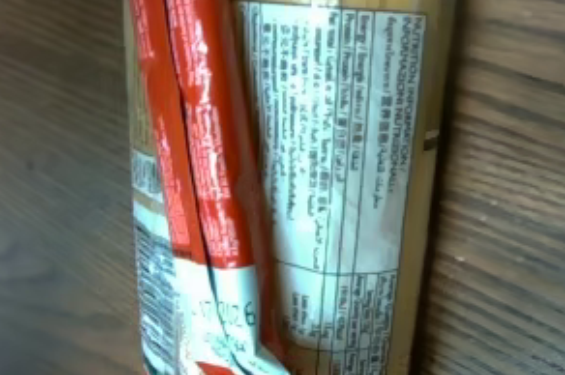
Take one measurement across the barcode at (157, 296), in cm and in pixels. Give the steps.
Physical size ≈ 3.6 cm
Endpoints: (153, 237), (162, 370)
Apparent size = √((162 - 153)² + (370 - 237)²) = 133 px
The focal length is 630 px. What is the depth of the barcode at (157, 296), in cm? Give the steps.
Depth = focal length · physical size / apparent size = 630 · 3.6 / 133 = 17.1 cm
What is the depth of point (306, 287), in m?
0.12
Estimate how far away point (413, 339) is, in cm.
14.5
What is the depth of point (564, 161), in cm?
11.5
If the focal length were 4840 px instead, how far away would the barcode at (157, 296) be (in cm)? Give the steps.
Depth = focal length · physical size / apparent size = 4840 · 3.6 / 133 = 131.0 cm
